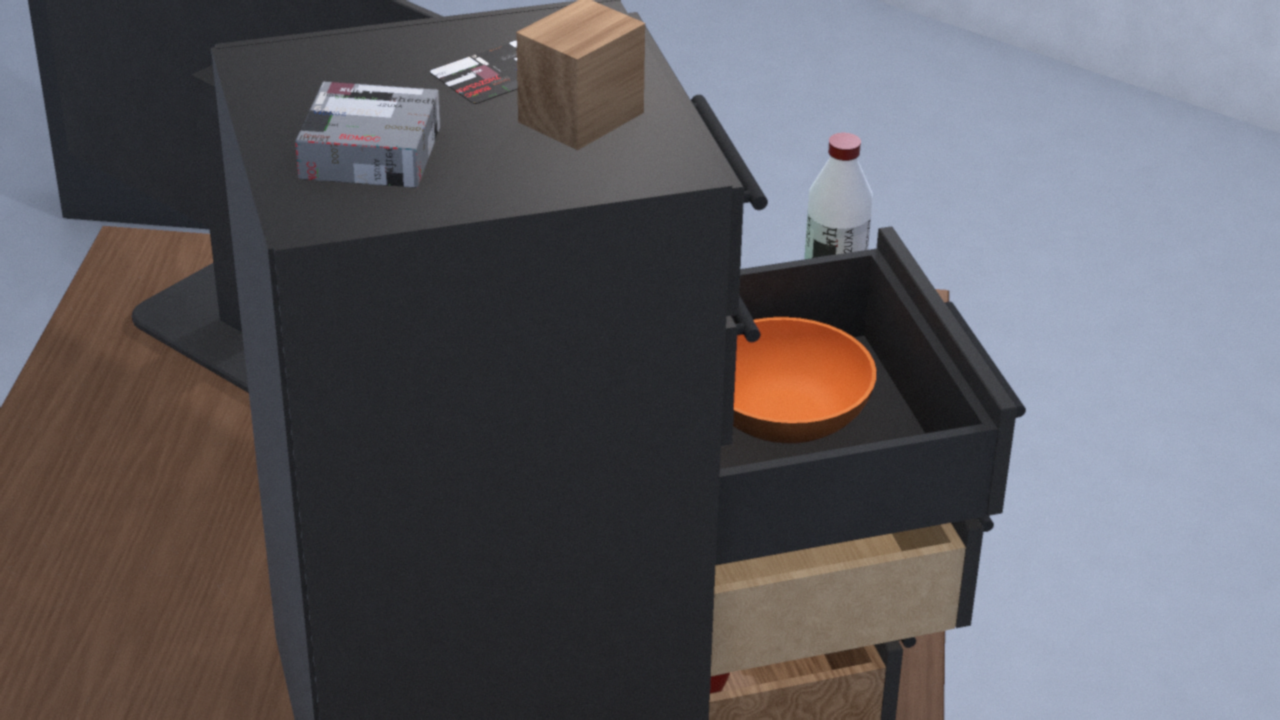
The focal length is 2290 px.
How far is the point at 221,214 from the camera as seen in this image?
83.90 inches

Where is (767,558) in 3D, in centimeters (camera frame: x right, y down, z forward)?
(9.9, 15.5, 178.6)

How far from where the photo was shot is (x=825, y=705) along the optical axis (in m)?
1.74

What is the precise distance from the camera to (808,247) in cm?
220.7

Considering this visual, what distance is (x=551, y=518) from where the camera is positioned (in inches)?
60.46

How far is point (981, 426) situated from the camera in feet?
5.32

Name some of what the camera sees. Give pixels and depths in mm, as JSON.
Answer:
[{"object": "block", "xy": [580, 73], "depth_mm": 1421}]

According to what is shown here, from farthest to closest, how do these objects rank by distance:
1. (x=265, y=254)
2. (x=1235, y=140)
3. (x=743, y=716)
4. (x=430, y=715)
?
(x=1235, y=140) > (x=743, y=716) > (x=430, y=715) > (x=265, y=254)

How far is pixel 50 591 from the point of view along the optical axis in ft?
6.29

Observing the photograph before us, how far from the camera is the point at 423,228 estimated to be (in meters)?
1.38

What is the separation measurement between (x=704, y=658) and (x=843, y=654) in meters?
0.19

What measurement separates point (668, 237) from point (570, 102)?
105mm

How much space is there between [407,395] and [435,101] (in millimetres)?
187

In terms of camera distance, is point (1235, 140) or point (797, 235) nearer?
point (797, 235)

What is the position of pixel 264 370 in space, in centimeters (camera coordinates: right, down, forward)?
(-25.1, 0.7, 153.4)

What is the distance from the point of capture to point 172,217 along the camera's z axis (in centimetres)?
394.9

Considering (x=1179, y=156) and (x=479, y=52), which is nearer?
(x=479, y=52)

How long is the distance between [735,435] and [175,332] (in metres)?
0.70
